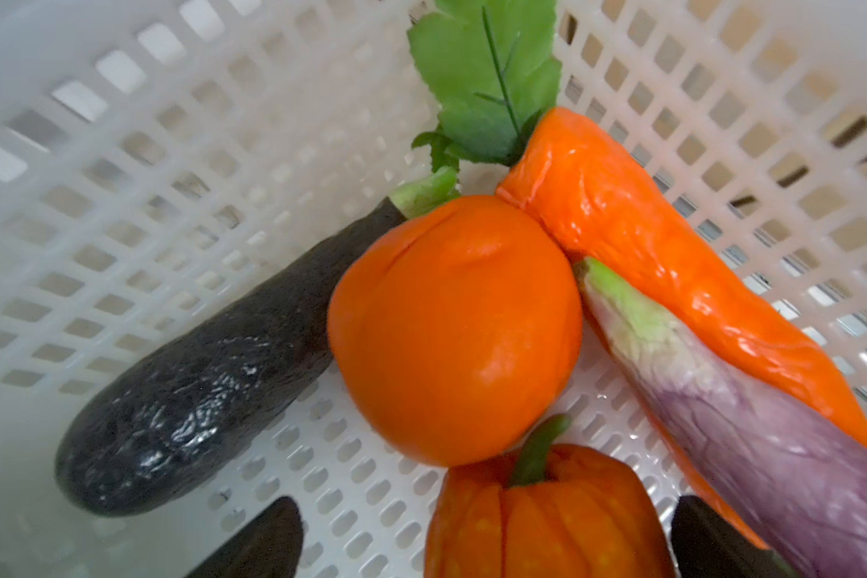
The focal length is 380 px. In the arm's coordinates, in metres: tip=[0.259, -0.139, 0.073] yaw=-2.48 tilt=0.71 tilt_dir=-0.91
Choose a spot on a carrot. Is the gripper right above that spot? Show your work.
Carrot: pixel (576, 182)
Where the gripper would land: (484, 518)
Error right in the picture: about 0.026 m
Error up in the picture: about 0.082 m
Picture right, in the arm's axes = (cos(yaw), sin(yaw)) = (cos(-2.48), sin(-2.48)) = (-0.789, -0.614)
Picture up, in the arm's axes = (-sin(yaw), cos(yaw)) = (0.614, -0.789)
Move = error right * picture right + error up * picture up = 0.026 * (-0.789, -0.614) + 0.082 * (0.614, -0.789) = (0.030, -0.081) m
Target = tip + move = (0.259, -0.139) + (0.030, -0.081) = (0.289, -0.220) m
Distance to move = sqrt(0.030^2 + (-0.081)^2) = 0.086 m
Lined up (within 0.02 m)? 0.086 >= 0.02, so no
